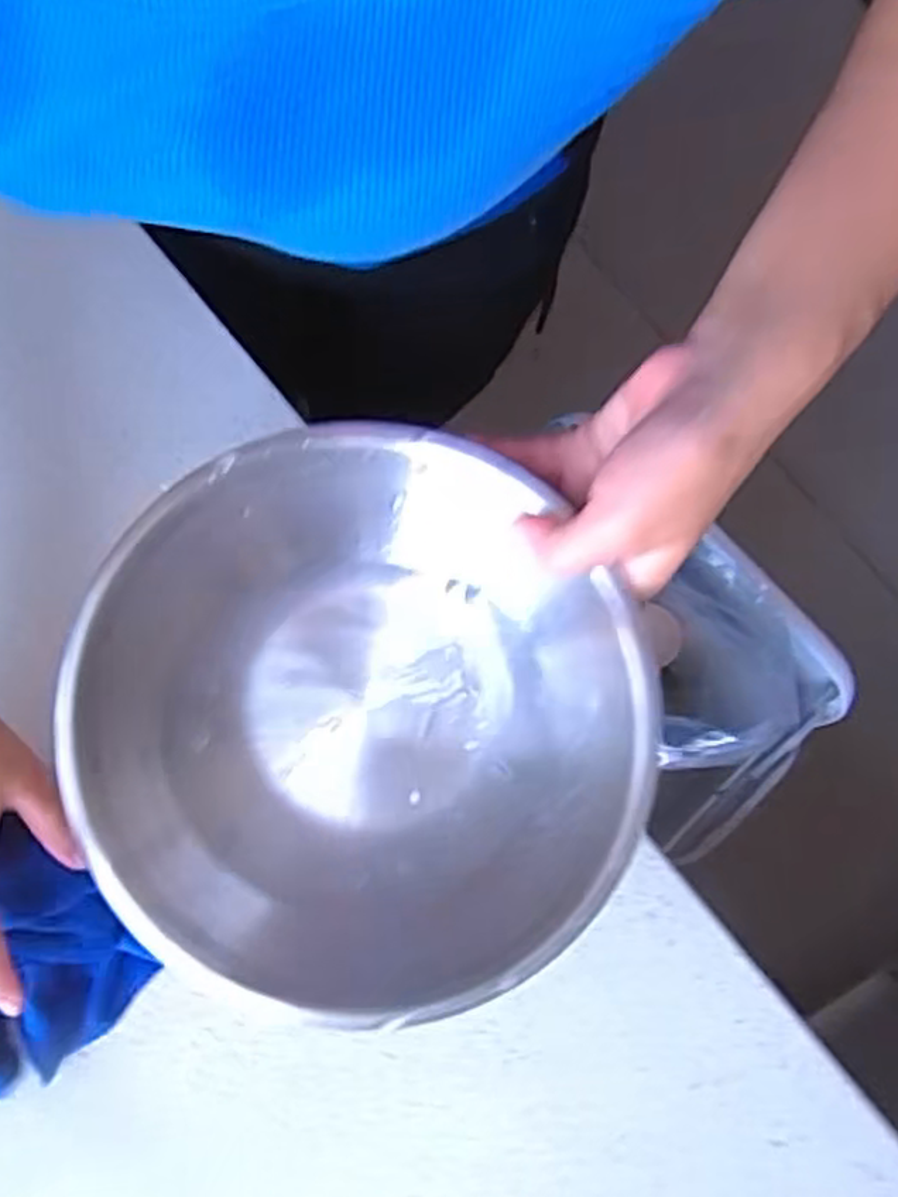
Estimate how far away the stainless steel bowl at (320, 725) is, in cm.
38.7
